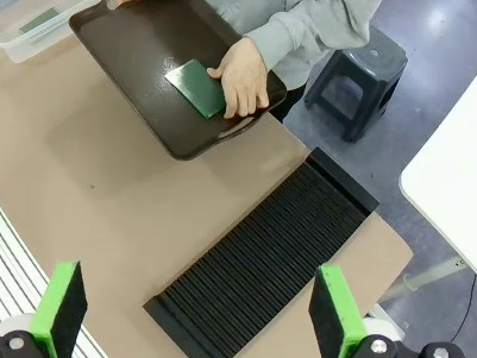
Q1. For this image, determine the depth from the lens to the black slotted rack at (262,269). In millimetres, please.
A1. 780 mm or so.

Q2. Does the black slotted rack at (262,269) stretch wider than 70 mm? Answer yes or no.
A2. yes

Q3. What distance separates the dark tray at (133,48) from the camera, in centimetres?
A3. Close to 82.2 cm.

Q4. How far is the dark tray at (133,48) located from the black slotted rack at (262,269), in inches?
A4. The distance is about 19.5 in.

